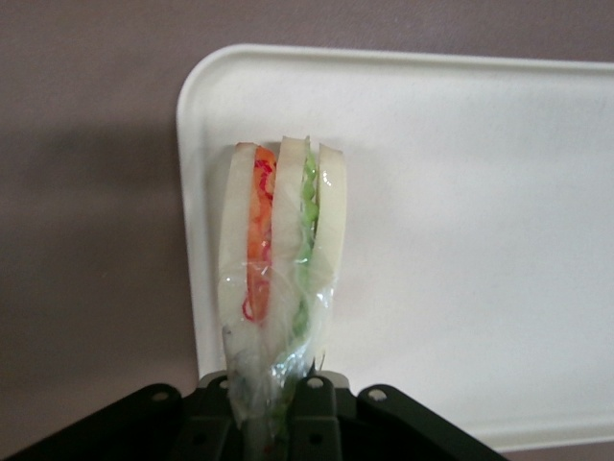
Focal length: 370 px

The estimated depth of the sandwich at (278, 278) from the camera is 13.0 centimetres.
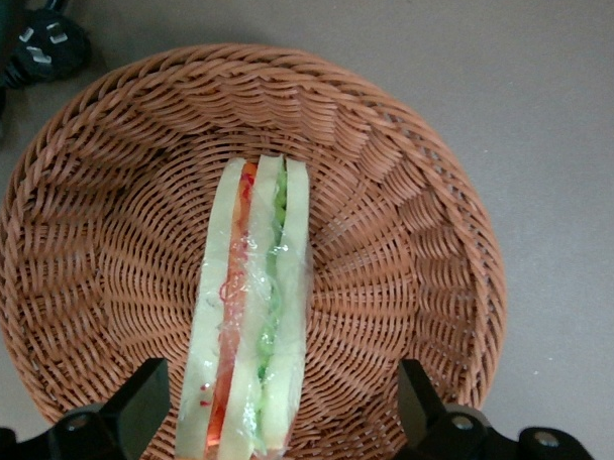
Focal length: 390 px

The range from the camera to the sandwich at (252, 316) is 17.1 centimetres.
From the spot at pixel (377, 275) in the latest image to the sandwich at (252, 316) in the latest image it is 10.0 centimetres.
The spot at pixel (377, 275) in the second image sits 24.3 centimetres from the camera.
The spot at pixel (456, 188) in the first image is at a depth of 21.7 centimetres.
